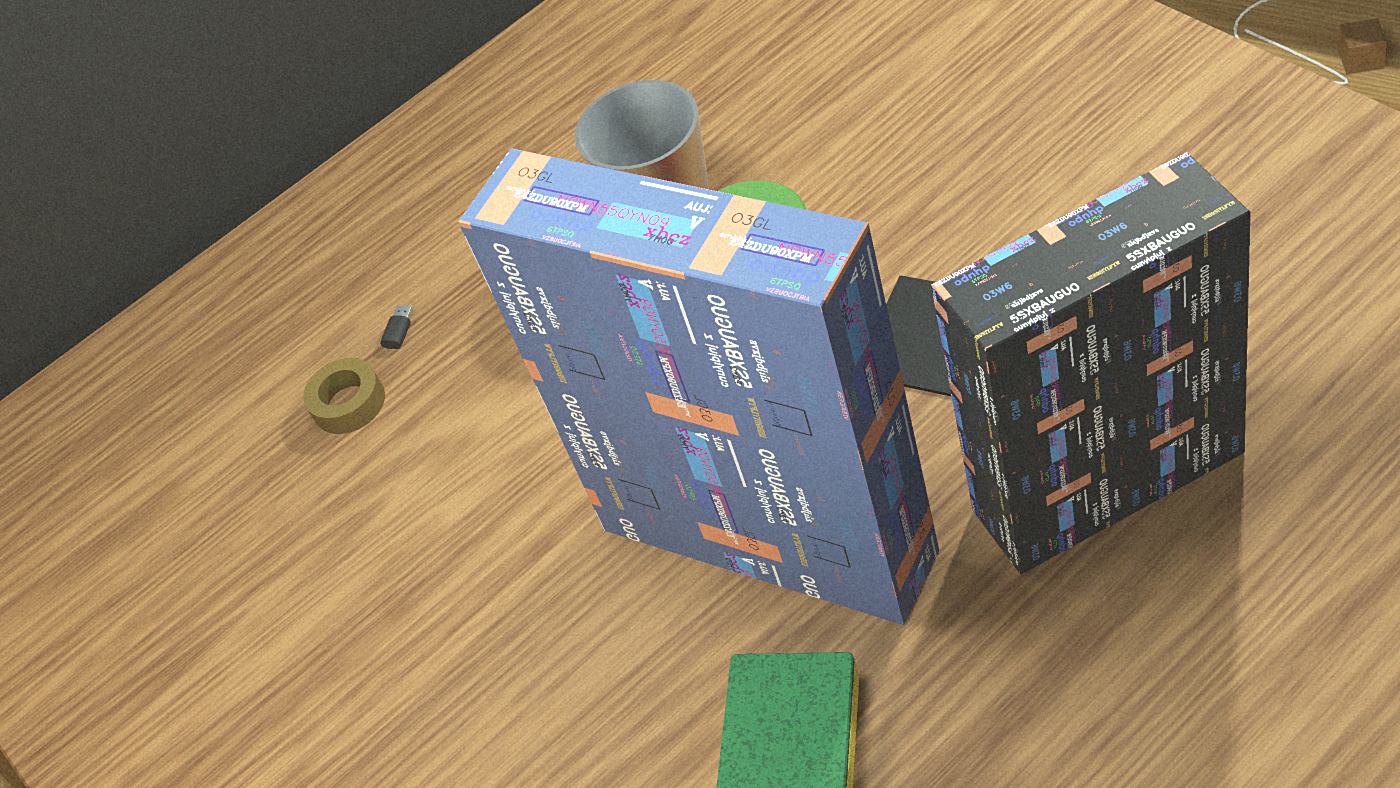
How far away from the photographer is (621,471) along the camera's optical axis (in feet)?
3.486

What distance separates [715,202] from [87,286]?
717mm

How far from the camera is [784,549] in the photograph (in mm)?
1043

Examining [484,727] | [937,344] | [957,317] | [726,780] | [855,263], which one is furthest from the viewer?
[937,344]

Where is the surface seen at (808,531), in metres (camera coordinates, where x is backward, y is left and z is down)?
(-1.011, -0.062, 0.079)

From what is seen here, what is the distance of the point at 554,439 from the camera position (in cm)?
120.1

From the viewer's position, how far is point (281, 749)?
1.095 metres

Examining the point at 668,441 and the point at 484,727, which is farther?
the point at 484,727

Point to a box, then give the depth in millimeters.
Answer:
(715,374), 921 millimeters

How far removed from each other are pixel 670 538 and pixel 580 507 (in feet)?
0.272

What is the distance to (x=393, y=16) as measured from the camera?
1467 millimetres

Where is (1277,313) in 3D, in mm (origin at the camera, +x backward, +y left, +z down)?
(-1130, -371, -52)

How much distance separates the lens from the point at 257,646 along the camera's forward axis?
114.8 centimetres

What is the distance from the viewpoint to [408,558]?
1.165 meters

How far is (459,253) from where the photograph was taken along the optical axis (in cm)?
133.6

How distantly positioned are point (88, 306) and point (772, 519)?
677 mm

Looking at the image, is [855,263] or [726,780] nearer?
[855,263]

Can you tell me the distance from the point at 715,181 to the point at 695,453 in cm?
37.6
